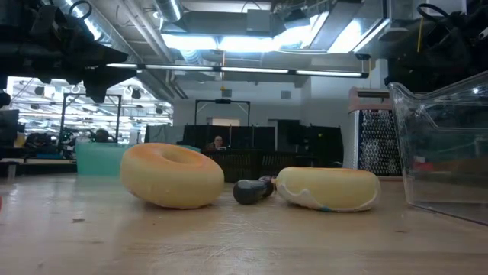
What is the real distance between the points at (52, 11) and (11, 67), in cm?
13.2
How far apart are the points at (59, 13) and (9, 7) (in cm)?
11.0
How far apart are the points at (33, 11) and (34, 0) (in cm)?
1.9
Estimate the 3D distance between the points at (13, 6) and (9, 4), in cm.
0.5
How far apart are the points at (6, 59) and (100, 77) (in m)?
0.124
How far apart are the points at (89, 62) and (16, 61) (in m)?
0.113
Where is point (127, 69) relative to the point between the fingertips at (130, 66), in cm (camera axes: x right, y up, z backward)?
-1.4, -0.1, -1.9
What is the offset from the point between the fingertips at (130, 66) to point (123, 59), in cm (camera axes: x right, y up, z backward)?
-0.1, 0.3, 2.5
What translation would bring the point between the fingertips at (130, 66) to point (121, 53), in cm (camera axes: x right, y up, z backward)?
-0.4, 1.3, 2.3
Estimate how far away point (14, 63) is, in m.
0.379
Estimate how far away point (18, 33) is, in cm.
39.4
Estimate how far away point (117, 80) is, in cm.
43.2
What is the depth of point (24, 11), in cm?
39.3
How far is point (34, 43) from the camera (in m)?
0.387
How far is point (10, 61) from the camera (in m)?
0.377
